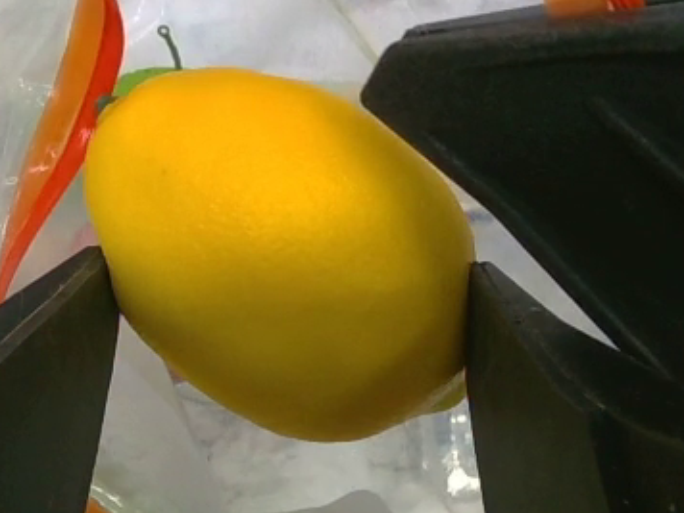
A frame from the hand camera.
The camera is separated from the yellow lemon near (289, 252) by 12.2 cm.
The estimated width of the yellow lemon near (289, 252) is 6.5 cm.
